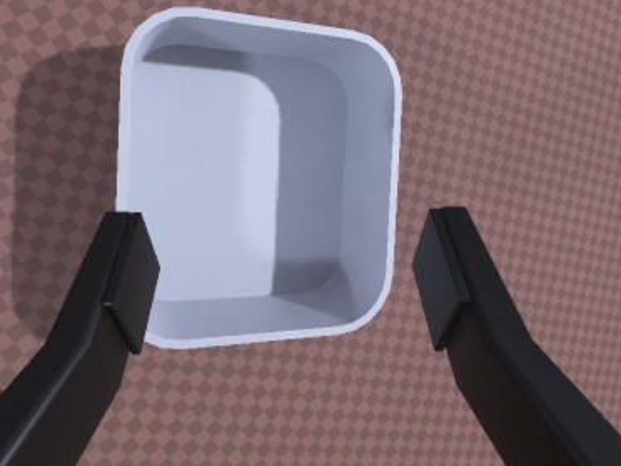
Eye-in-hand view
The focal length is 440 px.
(1) How far back from the lens is the bin located at (259, 174)?
Options: 28 centimeters | 18 centimeters
Solution: 28 centimeters
(2) How far into the scene is the point at (112, 144), counting from the camera?
Options: 6 centimeters | 24 centimeters | 12 centimeters
Solution: 24 centimeters
(3) Give me the depth of the point at (610, 324).
Options: 27 centimeters | 43 centimeters
Solution: 43 centimeters
(4) How far is the point at (296, 99) from me, looking through this camera?
Options: 28 centimeters | 6 centimeters | 16 centimeters | 10 centimeters
Solution: 28 centimeters
